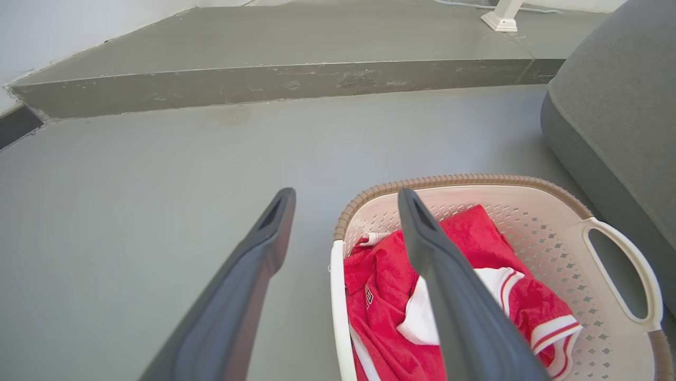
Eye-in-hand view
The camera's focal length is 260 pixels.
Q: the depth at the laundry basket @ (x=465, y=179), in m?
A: Maybe 0.296m.
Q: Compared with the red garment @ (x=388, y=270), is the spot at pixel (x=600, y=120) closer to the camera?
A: no
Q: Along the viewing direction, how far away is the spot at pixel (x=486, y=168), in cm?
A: Close to 48.0cm.
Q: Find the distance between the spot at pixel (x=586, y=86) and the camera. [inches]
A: It's about 15.3in away.
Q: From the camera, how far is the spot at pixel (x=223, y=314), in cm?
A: Somewhere near 6.0cm.
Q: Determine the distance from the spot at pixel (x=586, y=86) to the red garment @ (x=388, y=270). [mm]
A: roughly 427mm
